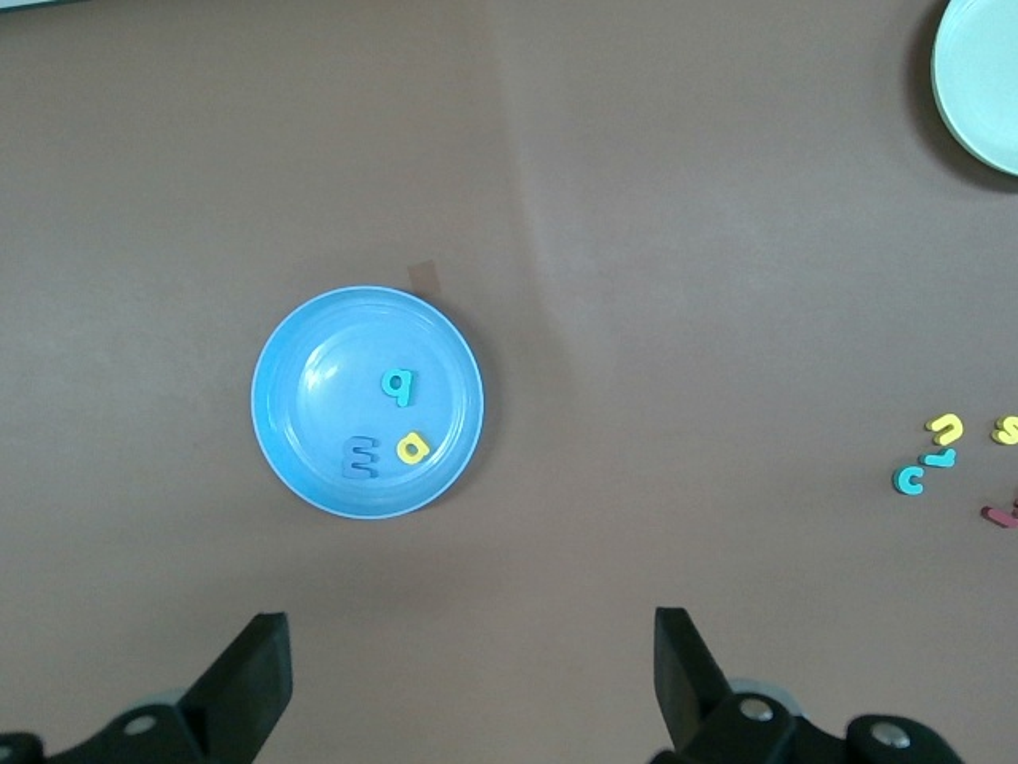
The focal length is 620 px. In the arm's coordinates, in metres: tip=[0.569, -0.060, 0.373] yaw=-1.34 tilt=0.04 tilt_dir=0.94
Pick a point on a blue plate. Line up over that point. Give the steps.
Blue plate: pixel (366, 389)
Spot straight below the gripper: (514, 434)
Offset right in the picture ≈ -0.130 m
Offset up in the picture ≈ 0.043 m
Picture right, in the arm's axes = (cos(yaw), sin(yaw)) = (cos(-1.34), sin(-1.34)) = (0.229, -0.973)
Picture up, in the arm's axes = (-sin(yaw), cos(yaw)) = (0.973, 0.229)
Move = offset right × picture right + offset up × picture up = -0.130 × (0.229, -0.973) + 0.043 × (0.973, 0.229) = (0.012, 0.136) m
Target = tip + move = (0.569, -0.060) + (0.012, 0.136) = (0.581, 0.076) m
Length of the move = √(0.012² + 0.136²) = 0.137 m
Lined up before moving (within 0.02 m)? 0.137 ≥ 0.02, so no
